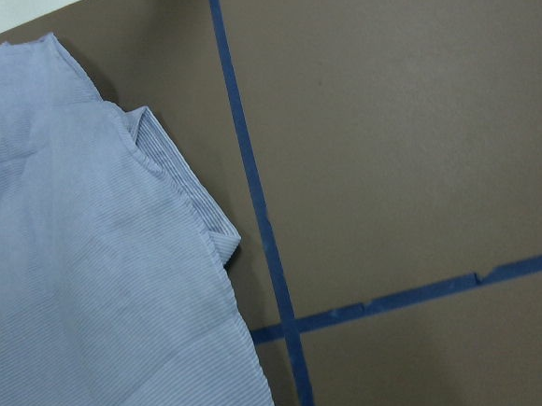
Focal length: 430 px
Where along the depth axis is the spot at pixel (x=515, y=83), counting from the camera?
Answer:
The range from the camera to the spot at pixel (x=515, y=83) is 319 mm.
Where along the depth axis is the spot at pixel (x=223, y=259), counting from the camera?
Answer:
The range from the camera to the spot at pixel (x=223, y=259) is 321 mm.
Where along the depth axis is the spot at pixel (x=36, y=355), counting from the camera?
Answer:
The range from the camera to the spot at pixel (x=36, y=355) is 330 mm.
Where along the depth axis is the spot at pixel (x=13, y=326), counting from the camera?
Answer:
The range from the camera to the spot at pixel (x=13, y=326) is 347 mm.
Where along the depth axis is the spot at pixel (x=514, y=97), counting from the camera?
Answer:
The range from the camera to the spot at pixel (x=514, y=97) is 315 mm.
